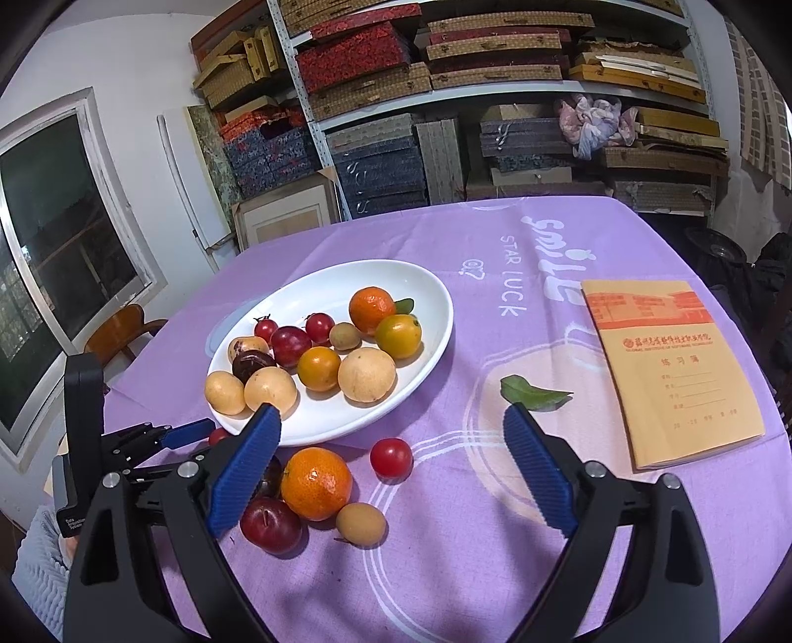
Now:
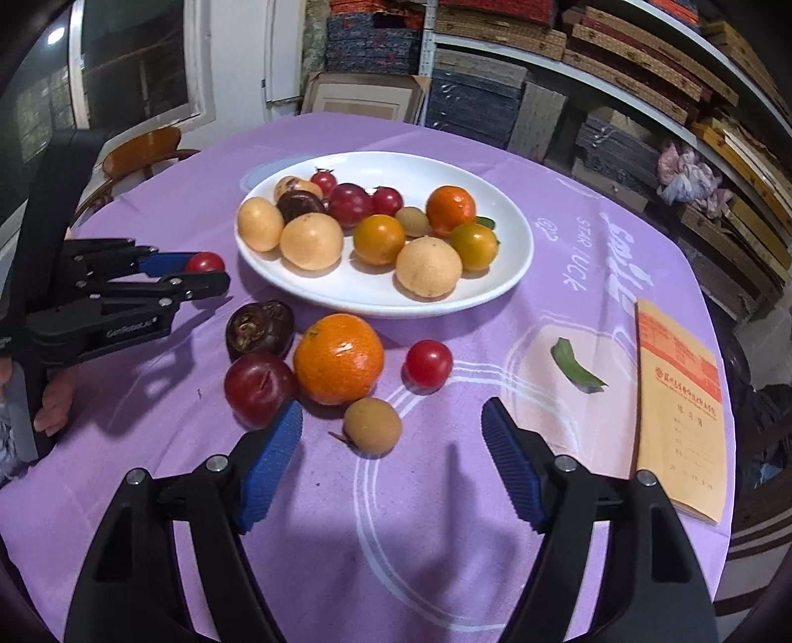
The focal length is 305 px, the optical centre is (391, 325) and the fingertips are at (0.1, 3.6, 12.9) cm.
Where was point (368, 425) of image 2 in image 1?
[353, 526]
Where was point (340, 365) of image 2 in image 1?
[310, 491]
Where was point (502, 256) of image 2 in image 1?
[428, 329]
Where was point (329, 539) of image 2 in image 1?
[362, 618]
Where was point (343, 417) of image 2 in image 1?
[336, 525]
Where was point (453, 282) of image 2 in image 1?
[391, 377]
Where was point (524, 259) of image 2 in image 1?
[447, 322]
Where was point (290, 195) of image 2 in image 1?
[239, 358]
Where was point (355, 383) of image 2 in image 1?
[328, 499]
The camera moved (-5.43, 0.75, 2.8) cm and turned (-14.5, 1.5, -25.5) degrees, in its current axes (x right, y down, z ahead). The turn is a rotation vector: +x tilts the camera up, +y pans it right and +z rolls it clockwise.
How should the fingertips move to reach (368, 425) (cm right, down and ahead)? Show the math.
Match in image 1: (353, 526)
Lens distortion: too large to triangulate
Depth ≈ 13.9 cm
Right of the camera ≈ -1.1 cm
Down from the camera ≈ 4.8 cm
From the fingertips = (right, down, depth) - fingertips = (-1.1, 4.8, 13.9) - (0.1, 3.6, 12.9) = (-1.2, 1.2, 1.0) cm
Is that point where the fingertips would close? maybe
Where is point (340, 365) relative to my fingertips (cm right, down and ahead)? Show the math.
Match in image 1: (310, 491)
Lens distortion: too large to triangulate
Depth ≈ 13.8 cm
Right of the camera = (x - centre x) × depth / focal length = (340 - 391) × 13.8 / 305 = -2.3 cm
Down from the camera = (y - centre y) × depth / focal length = (365 - 325) × 13.8 / 305 = 1.8 cm
From the fingertips = (right, down, depth) - fingertips = (-2.3, 1.8, 13.8) - (0.1, 3.6, 12.9) = (-2.4, -1.8, 0.9) cm
Is that point where the fingertips would close? maybe
